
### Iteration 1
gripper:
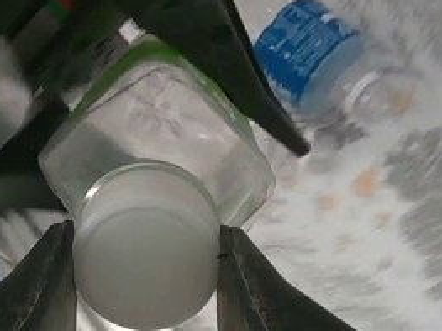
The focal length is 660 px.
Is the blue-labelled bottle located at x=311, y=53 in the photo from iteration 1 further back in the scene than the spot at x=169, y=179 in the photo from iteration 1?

Yes

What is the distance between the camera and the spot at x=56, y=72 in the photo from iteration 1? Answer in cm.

Around 18.7 cm


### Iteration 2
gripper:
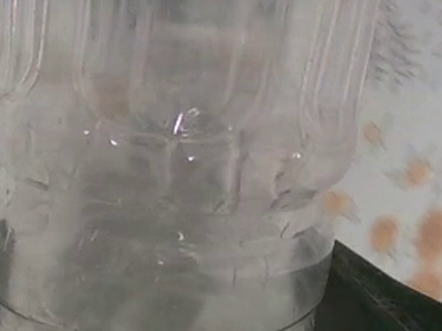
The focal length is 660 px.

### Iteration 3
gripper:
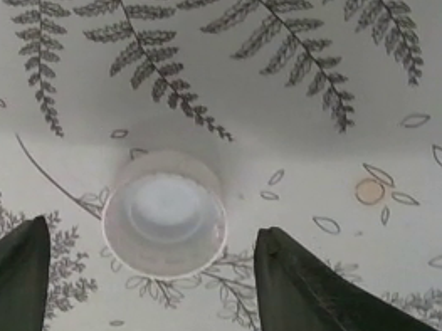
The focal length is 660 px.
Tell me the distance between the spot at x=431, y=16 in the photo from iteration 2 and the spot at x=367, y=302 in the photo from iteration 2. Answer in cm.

Around 28.1 cm

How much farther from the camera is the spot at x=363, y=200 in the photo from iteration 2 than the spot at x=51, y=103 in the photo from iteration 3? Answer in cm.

18.9 cm

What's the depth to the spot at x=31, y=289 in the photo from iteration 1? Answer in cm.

Around 10.0 cm

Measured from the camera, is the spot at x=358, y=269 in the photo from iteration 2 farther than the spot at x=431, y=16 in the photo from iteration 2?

No

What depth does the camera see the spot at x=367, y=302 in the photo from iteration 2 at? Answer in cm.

Around 10.0 cm

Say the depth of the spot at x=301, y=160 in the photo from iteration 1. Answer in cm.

Around 46.5 cm

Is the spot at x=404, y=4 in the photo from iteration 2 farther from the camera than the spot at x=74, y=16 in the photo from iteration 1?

Yes

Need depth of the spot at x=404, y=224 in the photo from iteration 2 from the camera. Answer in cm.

Around 37.1 cm

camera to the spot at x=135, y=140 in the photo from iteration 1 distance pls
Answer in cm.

Around 17.8 cm

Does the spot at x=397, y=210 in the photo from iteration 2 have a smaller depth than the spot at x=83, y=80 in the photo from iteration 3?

No

